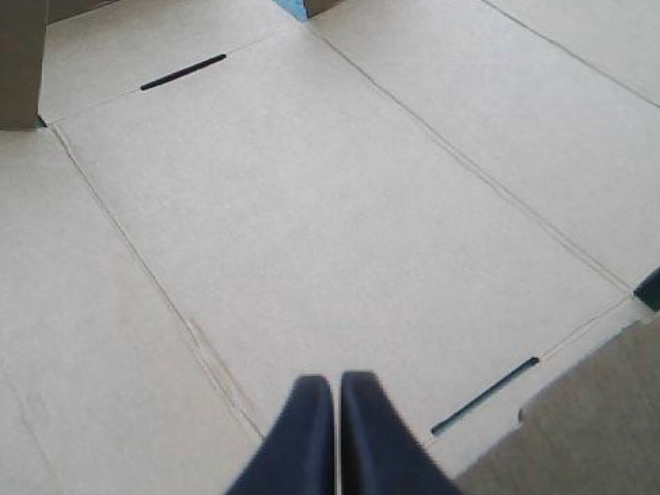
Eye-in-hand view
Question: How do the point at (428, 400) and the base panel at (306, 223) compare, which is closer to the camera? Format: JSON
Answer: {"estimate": "point at (428, 400)"}

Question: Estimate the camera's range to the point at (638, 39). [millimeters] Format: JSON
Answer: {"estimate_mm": 440}

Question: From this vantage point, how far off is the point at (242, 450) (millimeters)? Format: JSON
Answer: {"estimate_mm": 284}

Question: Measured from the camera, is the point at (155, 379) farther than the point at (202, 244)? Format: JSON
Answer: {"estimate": false}

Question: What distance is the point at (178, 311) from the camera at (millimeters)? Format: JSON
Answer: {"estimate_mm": 327}

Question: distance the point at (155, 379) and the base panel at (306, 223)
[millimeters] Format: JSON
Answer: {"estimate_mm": 109}

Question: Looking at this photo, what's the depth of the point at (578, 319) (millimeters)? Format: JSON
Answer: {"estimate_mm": 315}

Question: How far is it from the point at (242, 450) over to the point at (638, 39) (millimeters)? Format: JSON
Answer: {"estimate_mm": 351}

